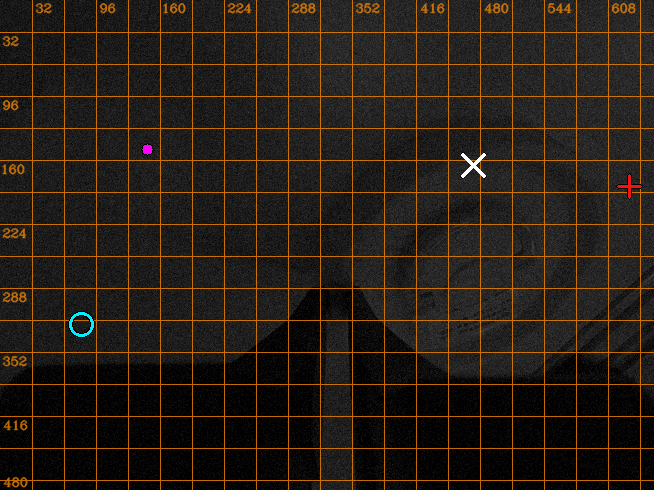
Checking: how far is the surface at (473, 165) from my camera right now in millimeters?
124 mm
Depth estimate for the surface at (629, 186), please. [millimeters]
170 mm
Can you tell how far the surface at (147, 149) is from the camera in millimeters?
114 mm
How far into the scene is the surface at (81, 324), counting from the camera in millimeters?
144 mm
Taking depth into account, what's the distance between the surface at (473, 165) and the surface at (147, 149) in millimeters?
97 mm
